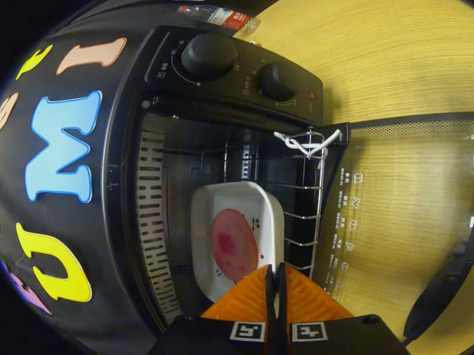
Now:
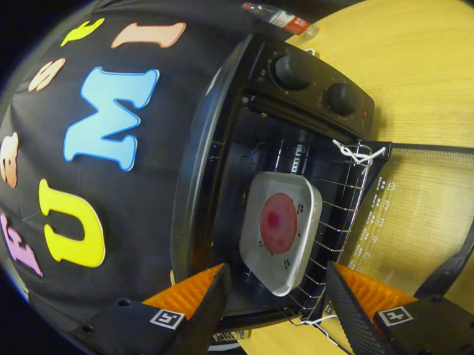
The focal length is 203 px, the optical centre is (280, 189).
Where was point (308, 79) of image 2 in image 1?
[225, 63]
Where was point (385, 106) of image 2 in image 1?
[337, 84]
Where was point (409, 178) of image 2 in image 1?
[379, 163]
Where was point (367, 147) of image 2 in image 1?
[319, 134]
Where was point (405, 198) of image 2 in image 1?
[379, 188]
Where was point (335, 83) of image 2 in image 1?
[266, 64]
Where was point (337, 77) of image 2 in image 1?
[268, 58]
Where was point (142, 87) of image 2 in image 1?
[86, 112]
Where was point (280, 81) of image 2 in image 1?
[188, 72]
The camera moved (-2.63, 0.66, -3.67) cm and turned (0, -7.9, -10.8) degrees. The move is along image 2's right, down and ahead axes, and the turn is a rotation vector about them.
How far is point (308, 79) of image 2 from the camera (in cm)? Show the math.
Match in image 1: (225, 63)
Lens distortion: too large to triangulate
Depth by eye ~ 13.7 cm
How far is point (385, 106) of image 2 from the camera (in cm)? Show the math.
Match in image 1: (337, 84)
Lens distortion: too large to triangulate
Depth by eye ~ 21.0 cm
